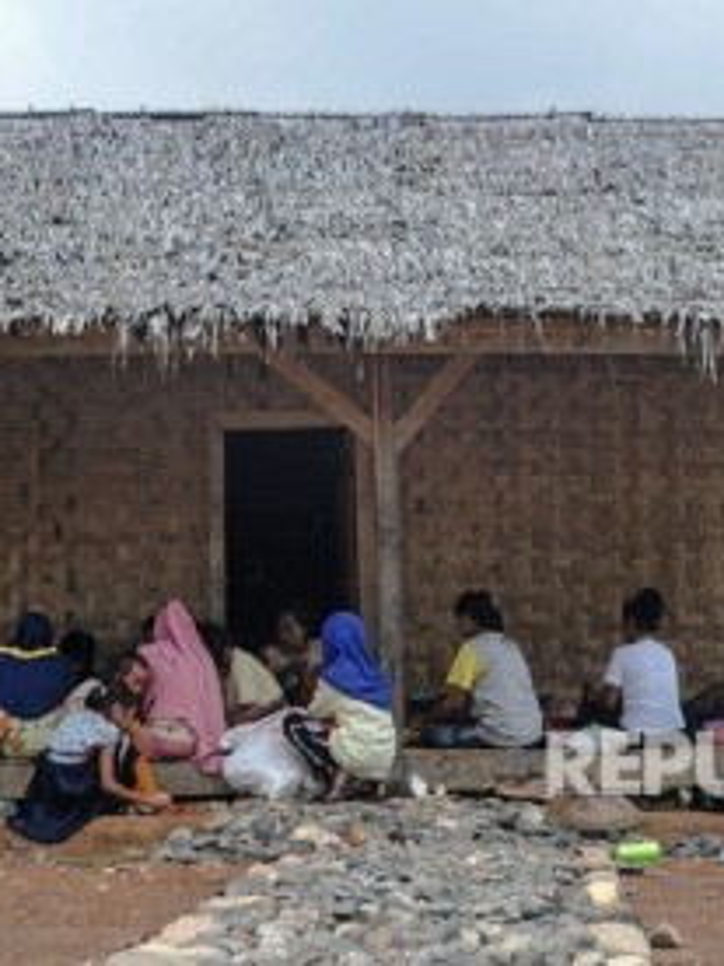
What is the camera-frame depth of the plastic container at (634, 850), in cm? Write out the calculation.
Edge pixels: (612, 854), (662, 850)
Real span across the line of sight ≈ 22.7 cm
Span in pixels = √((662 - 612)² + (854 - 850)²) = 50 px
Focal length ≈ 1550 px
Depth = focal length × real span / span in pixels = 1550 × 22.7 / 50 = 703.7 cm
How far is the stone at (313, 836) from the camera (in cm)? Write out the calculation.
Edge pixels: (293, 829), (339, 844)
Real span across the line of sight ≈ 22.1 cm
Span in pixels = √((339 - 293)² + (844 - 829)²) = 48 px
Depth = focal length × real span / span in pixels = 1550 × 22.1 / 48 = 713.6 cm
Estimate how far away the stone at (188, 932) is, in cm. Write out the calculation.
Edge pixels: (159, 940), (214, 921)
Real span across the line of sight ≈ 19.9 cm
Span in pixels = √((214 - 159)² + (940 - 921)²) = 58 px
Depth = focal length × real span / span in pixels = 1550 × 19.9 / 58 = 531.8 cm
